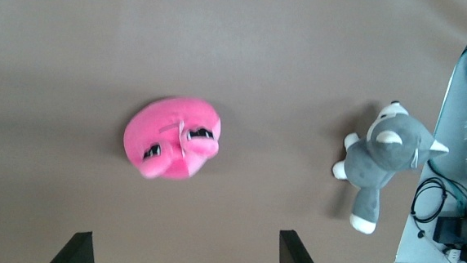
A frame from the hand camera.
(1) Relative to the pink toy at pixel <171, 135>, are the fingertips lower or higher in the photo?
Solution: lower
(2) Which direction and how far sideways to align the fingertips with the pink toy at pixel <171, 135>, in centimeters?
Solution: left by 4
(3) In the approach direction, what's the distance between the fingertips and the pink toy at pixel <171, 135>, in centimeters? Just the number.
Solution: 35
